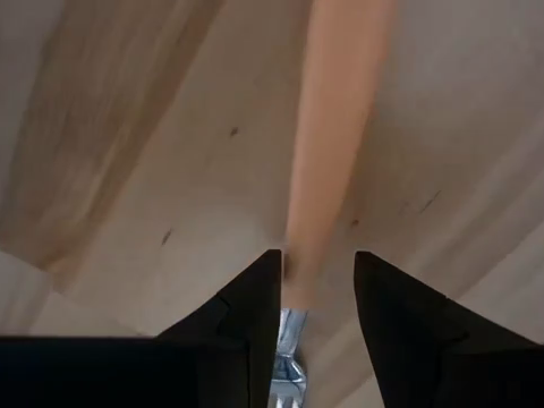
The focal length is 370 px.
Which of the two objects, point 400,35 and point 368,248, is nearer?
point 400,35

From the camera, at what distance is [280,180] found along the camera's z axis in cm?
10.5

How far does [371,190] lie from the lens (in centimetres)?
10.4

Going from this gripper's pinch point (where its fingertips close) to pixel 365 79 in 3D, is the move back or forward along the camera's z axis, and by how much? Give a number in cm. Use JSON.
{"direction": "back", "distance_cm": 1.8}

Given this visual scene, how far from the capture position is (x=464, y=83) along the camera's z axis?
9.1 cm

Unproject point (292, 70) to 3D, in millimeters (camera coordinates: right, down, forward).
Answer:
(5, -34, 93)

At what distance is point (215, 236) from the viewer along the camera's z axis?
0.113 meters

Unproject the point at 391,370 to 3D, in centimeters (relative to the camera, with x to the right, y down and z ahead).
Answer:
(2.6, 3.6, 7.8)

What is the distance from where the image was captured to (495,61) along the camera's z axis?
0.291 feet

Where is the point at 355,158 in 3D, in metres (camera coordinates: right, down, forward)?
(0.023, -0.013, 0.101)

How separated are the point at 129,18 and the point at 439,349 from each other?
99mm

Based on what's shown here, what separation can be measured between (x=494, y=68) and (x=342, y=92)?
0.128 ft

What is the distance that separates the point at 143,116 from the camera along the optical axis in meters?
0.100

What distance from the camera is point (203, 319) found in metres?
0.066

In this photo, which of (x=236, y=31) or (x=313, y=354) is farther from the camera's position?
(x=313, y=354)

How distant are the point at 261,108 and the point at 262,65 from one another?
1.1 cm

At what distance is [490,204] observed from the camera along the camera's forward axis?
0.103 metres

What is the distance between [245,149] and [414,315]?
0.198 ft

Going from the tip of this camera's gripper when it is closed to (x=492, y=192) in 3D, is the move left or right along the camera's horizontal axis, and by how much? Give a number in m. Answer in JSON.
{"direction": "right", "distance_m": 0.047}

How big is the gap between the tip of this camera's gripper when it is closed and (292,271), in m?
0.011

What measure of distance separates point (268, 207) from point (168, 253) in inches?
1.39

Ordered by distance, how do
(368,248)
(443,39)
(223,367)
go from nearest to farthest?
(223,367), (443,39), (368,248)

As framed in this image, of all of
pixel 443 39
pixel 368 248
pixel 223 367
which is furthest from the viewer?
pixel 368 248

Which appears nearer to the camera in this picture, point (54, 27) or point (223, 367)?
point (223, 367)

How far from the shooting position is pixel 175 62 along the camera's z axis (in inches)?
3.72

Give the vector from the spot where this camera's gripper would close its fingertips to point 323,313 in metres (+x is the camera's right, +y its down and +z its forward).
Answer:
(0.001, 0.017, 0.013)

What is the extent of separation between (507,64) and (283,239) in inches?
2.98
